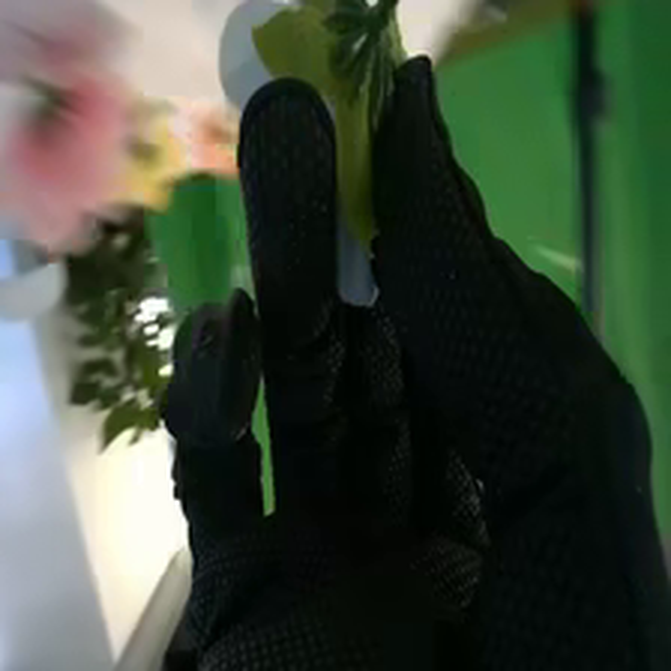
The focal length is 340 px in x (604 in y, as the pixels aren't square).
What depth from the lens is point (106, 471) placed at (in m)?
2.757

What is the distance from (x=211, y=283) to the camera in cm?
121.7

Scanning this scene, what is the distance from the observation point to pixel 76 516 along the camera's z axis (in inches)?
97.63

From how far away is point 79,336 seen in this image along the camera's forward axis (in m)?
2.566

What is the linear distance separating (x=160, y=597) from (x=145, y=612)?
151 mm

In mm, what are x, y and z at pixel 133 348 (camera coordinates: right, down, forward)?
(-1659, 73, 2717)

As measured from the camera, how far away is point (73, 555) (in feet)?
8.256

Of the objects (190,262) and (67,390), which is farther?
(67,390)

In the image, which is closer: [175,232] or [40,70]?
[40,70]

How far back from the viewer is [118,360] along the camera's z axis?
2664mm

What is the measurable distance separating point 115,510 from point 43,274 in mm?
1241

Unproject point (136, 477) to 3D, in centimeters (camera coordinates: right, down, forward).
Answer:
(-185.6, 74.9, 308.3)

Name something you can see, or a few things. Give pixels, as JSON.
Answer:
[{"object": "dark green sprig", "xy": [357, 37]}]

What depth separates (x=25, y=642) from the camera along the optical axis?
2.571m

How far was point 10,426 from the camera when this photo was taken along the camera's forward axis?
92.60 inches

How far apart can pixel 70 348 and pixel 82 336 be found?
0.089m

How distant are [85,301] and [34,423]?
1.880 feet

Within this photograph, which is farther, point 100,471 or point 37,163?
point 100,471
